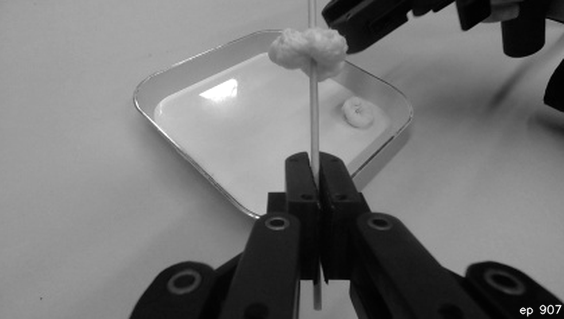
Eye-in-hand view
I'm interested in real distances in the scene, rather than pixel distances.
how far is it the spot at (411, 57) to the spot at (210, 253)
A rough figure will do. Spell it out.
Two hundred sixty-three millimetres
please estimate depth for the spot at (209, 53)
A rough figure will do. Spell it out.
Two hundred twenty-eight millimetres
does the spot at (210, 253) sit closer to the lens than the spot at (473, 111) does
Yes
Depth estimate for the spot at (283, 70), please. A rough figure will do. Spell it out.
Two hundred forty-nine millimetres
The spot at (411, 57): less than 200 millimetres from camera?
No
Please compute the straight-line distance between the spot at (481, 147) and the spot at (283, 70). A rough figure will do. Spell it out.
One hundred sixty-three millimetres
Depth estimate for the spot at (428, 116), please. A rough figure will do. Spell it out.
Two hundred thirty millimetres
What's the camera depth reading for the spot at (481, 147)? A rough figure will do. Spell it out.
Two hundred eleven millimetres
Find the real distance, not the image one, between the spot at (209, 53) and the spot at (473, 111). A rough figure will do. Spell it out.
Two hundred nineteen millimetres
